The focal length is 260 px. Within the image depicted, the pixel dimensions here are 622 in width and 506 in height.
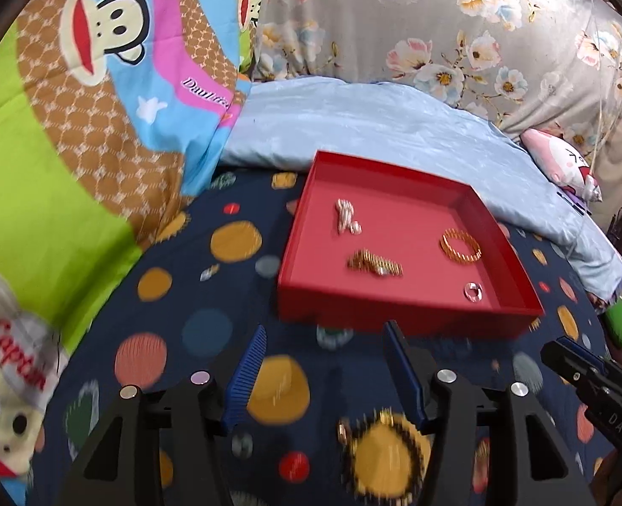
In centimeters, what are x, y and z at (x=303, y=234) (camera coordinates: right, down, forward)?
(-0.8, -2.0, 28.1)

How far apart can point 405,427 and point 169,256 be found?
0.262m

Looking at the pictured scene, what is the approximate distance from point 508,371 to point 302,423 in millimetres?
192

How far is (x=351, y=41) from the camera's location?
785 mm

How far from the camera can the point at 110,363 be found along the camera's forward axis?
0.148 meters

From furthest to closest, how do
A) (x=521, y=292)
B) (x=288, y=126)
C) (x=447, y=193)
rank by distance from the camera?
(x=288, y=126) > (x=447, y=193) > (x=521, y=292)

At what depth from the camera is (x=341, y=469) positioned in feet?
0.402

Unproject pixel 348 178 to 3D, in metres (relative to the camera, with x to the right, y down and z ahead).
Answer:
(0.053, -0.108, 0.363)

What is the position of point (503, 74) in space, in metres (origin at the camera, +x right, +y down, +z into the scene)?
(0.809, -0.773, 0.677)

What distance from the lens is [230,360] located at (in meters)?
0.084

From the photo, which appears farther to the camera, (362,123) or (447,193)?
(362,123)

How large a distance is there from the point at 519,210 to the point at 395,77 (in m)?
0.847

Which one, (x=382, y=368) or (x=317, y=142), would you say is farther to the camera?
(x=317, y=142)

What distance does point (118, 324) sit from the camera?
0.575 ft

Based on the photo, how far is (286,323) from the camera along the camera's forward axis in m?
0.200

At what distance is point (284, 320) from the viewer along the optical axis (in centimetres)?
20.1

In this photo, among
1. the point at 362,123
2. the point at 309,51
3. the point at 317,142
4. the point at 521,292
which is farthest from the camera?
the point at 309,51

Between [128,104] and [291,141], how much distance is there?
27.1cm

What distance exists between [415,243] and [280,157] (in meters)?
0.222

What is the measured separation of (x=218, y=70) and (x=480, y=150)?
0.739 metres

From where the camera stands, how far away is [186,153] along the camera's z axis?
0.981ft

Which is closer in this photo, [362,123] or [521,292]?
[521,292]

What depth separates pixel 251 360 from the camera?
92 millimetres
